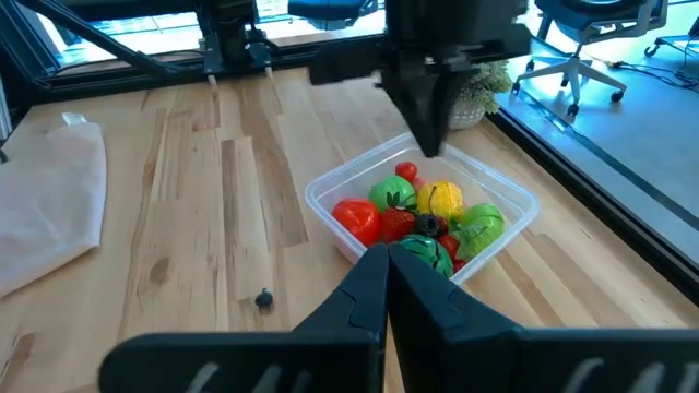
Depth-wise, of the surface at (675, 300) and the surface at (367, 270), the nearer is the surface at (367, 270).
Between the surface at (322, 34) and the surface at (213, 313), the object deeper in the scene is the surface at (322, 34).
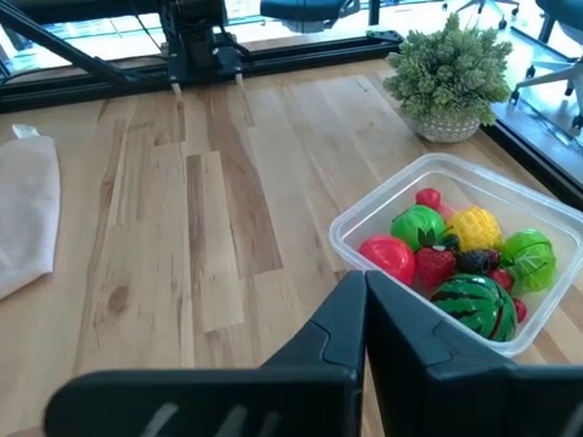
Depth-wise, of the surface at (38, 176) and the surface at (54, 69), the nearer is the surface at (38, 176).
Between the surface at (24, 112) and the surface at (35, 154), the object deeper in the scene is the surface at (24, 112).
